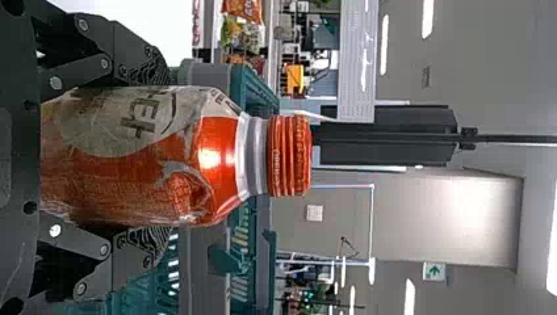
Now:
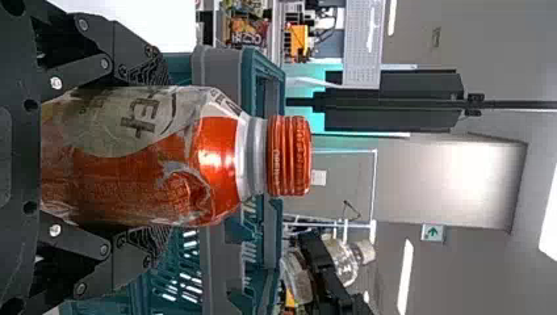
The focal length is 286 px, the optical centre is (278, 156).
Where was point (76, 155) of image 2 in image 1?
moved
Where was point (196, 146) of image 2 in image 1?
moved
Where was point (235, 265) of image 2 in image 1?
[219, 302]
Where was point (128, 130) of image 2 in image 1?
moved
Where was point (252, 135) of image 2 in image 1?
moved
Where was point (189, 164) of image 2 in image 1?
moved
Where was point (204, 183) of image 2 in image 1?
moved
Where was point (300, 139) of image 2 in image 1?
moved
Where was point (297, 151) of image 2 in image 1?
moved
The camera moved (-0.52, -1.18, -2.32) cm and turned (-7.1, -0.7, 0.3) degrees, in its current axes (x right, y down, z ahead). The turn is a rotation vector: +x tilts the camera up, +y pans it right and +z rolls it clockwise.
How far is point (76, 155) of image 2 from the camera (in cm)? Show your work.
Same point in image 1: it moved, so can't triangulate
Depth ≈ 12.5 cm
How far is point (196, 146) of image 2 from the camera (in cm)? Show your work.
Same point in image 1: it moved, so can't triangulate
Depth ≈ 11.4 cm
